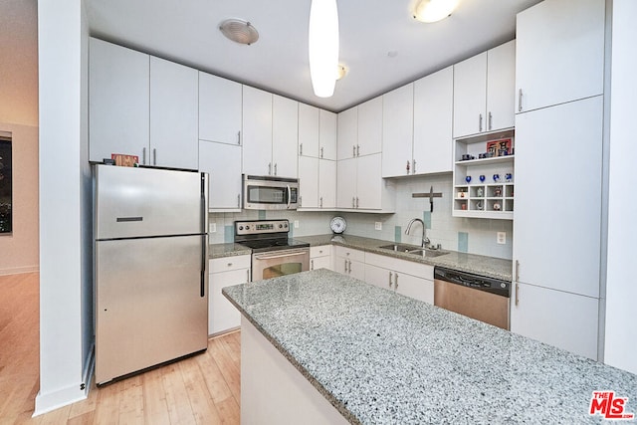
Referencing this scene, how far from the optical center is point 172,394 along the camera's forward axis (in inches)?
70.3

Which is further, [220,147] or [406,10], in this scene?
[220,147]

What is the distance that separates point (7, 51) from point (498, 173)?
4454mm

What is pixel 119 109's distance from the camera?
2.16 metres

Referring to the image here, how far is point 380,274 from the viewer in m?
2.73

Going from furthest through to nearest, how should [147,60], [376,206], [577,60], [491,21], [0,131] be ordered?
[0,131], [376,206], [147,60], [491,21], [577,60]

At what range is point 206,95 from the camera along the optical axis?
257 cm

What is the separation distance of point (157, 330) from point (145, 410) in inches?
20.4

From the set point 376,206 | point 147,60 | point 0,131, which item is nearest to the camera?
point 147,60

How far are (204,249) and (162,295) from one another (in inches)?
17.5

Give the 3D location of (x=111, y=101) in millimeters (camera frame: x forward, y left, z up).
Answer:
(2121, 1668, 900)

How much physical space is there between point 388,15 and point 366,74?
83 cm

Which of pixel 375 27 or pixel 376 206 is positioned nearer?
pixel 375 27

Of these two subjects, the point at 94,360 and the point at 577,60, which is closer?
the point at 577,60

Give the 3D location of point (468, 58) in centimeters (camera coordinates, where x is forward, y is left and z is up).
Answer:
(231, -132, 136)

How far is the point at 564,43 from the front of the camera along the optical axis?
62.2 inches

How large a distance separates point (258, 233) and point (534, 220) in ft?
8.58

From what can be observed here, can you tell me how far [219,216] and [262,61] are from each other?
1660 mm

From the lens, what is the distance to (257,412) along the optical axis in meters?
1.19

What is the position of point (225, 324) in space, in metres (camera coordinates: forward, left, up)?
(2.57, 0.91, -1.10)

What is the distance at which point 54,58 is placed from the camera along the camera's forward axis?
159cm

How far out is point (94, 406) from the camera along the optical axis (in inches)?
65.6

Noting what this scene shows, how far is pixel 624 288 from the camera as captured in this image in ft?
4.12
